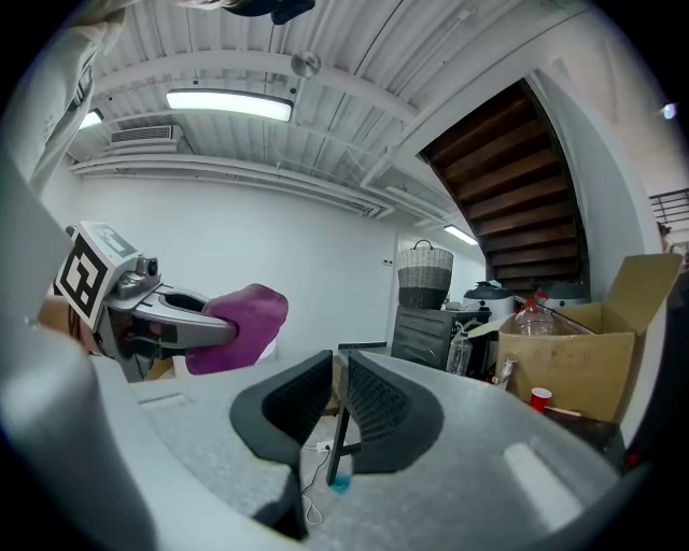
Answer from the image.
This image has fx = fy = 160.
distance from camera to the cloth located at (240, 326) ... 0.15 m
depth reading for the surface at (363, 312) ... 2.52 m
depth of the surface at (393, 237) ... 2.84 m
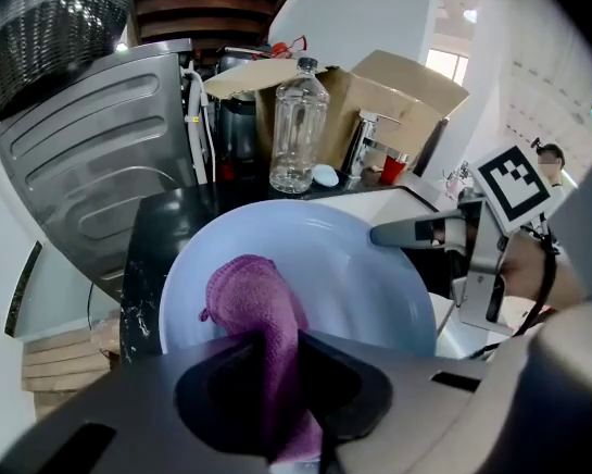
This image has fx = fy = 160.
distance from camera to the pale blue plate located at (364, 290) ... 0.19 m
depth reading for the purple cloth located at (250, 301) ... 0.09 m
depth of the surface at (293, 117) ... 0.22 m
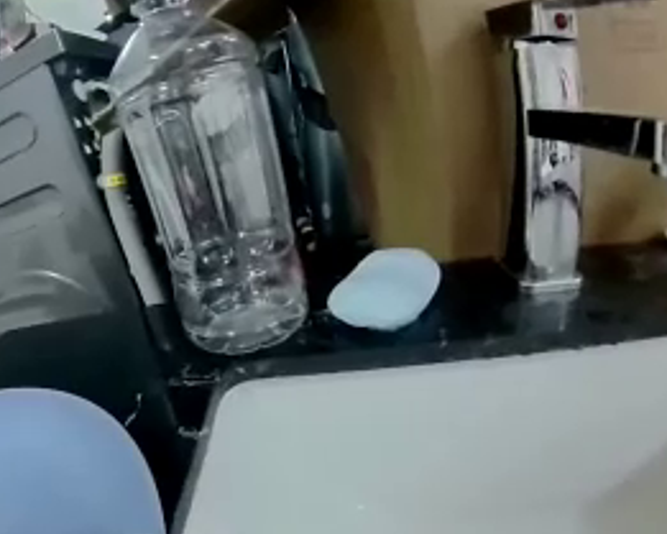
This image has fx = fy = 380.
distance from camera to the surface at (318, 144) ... 1.28 m
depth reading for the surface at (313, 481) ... 0.16 m
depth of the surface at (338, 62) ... 0.42 m
